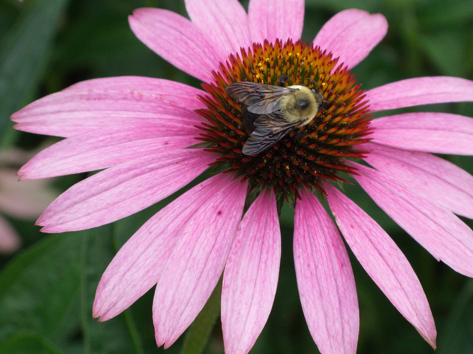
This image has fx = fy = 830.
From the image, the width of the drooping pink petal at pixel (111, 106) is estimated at 1.0 cm.
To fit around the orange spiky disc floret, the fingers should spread 3.2 cm.
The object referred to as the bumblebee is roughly 1.5 cm long.
